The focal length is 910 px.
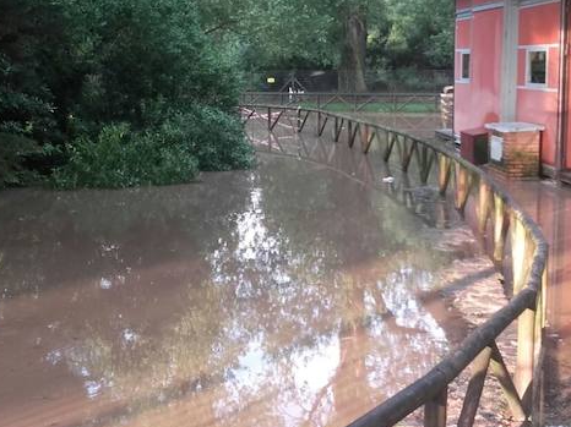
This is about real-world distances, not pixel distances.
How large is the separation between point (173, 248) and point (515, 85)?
8511 millimetres

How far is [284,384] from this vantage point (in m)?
6.31

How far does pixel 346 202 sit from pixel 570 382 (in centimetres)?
882

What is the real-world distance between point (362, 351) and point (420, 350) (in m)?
0.45

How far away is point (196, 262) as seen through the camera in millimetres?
10280

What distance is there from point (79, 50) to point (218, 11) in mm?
12778

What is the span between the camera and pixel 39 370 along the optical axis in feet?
22.0

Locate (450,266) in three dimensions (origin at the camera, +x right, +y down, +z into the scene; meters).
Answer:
(1.74, 0.56, 9.57)

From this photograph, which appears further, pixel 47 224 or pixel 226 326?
pixel 47 224

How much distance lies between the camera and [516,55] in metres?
16.7

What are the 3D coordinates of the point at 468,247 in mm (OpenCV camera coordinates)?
(2111, 395, 10428)

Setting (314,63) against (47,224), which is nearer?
(47,224)

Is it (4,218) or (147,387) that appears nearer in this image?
(147,387)

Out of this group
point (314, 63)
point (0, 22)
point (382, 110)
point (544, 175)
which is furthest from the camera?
point (314, 63)

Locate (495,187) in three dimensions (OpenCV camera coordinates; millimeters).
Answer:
(2142, -262, 9214)

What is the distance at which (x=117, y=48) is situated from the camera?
1727cm

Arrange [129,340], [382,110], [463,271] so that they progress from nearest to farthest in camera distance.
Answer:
[129,340], [463,271], [382,110]

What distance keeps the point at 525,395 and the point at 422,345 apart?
2.23 meters

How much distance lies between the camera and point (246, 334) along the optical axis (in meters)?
7.52

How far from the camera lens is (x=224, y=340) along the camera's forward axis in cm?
736

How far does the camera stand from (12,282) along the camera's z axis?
31.1 feet

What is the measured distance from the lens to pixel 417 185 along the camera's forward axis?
1595 cm

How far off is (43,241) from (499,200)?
19.2ft
